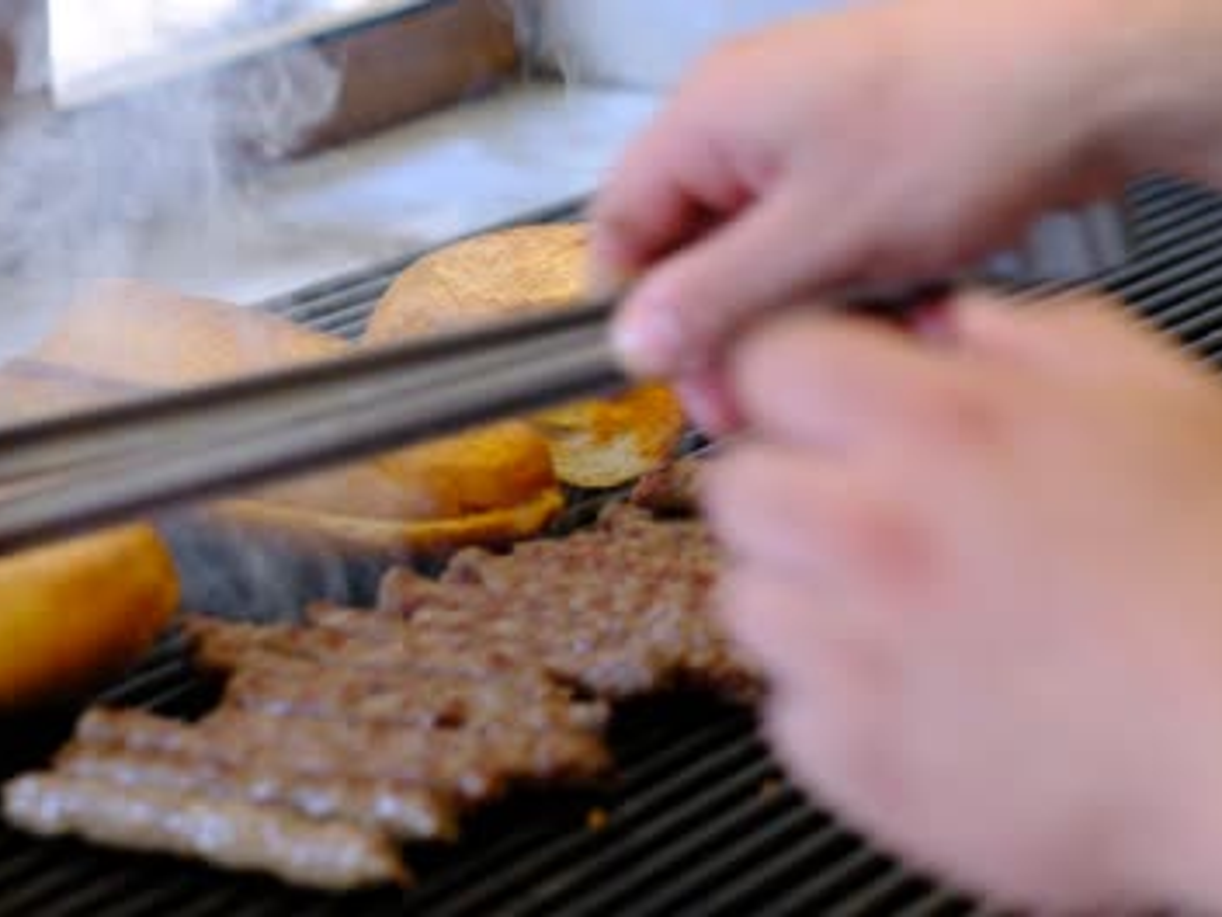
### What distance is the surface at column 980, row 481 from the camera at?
Roughly 611 mm from the viewpoint.

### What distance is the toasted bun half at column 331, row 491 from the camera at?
Roughly 940 mm from the viewpoint.

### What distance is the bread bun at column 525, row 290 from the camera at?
Roughly 1037 mm from the viewpoint.

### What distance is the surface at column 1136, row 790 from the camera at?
Roughly 617 mm from the viewpoint.

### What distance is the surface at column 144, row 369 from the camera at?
Roughly 975 mm from the viewpoint.

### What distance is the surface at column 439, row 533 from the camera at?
Roughly 945 mm from the viewpoint.

